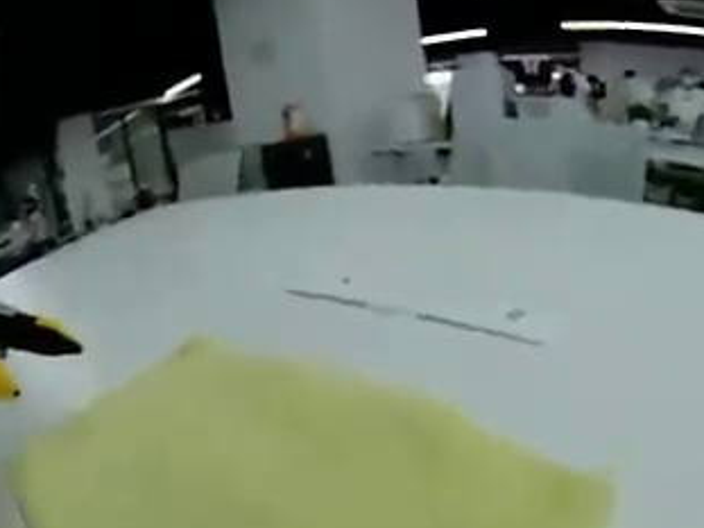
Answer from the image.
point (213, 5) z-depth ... 337.8 centimeters.
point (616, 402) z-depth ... 24.6 centimeters.
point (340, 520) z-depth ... 19.1 centimeters.
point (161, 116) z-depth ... 502.6 centimeters.
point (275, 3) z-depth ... 299.4 centimeters.
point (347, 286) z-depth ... 51.1 centimeters.
